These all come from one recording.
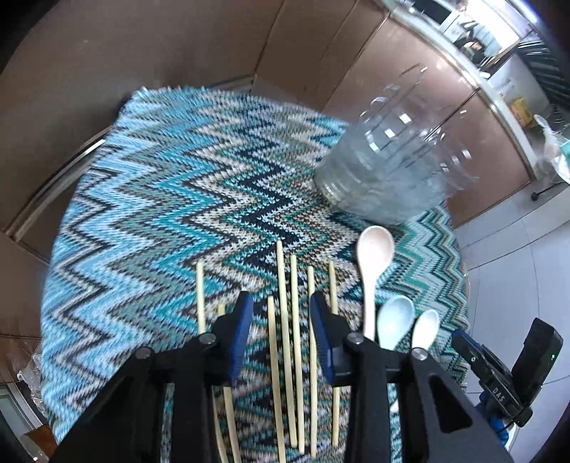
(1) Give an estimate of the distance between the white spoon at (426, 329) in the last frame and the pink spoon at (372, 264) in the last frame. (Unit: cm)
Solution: roughly 12.0 centimetres
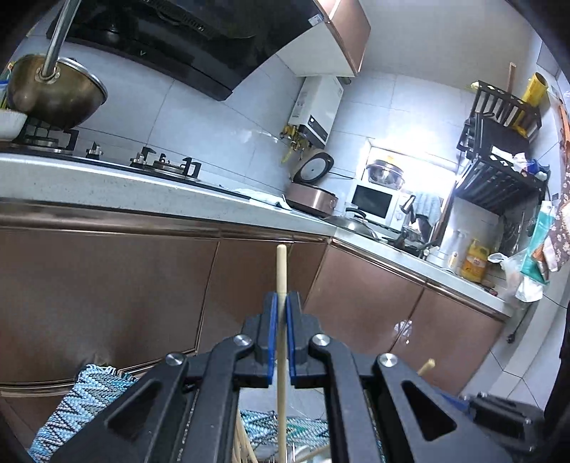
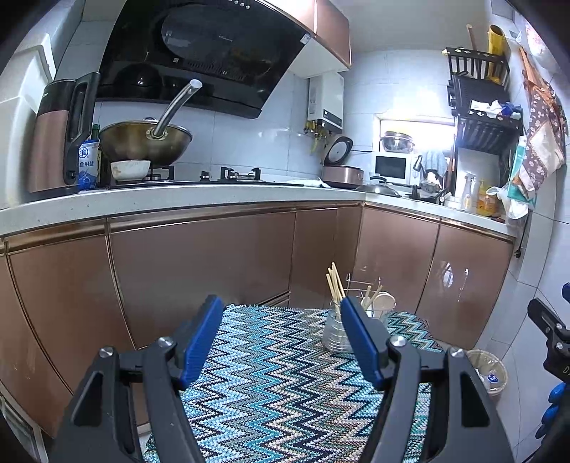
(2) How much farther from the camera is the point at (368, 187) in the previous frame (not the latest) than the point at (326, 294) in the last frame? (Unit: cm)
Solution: 27.8 centimetres
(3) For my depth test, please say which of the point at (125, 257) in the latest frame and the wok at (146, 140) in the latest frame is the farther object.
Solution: the wok at (146, 140) in the latest frame
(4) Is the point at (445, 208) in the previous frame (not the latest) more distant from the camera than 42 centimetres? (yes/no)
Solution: yes
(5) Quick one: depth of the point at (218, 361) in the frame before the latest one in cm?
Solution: roughly 6.8 centimetres
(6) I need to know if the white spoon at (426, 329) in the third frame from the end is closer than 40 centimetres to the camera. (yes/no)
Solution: yes
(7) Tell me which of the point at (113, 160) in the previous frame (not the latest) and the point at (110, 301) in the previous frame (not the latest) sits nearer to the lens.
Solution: the point at (110, 301) in the previous frame (not the latest)
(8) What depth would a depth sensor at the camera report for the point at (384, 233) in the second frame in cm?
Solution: roughly 127.3 centimetres
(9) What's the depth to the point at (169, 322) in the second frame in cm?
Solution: roughly 38.3 centimetres
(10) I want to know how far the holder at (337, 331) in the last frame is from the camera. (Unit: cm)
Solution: roughly 42.9 centimetres
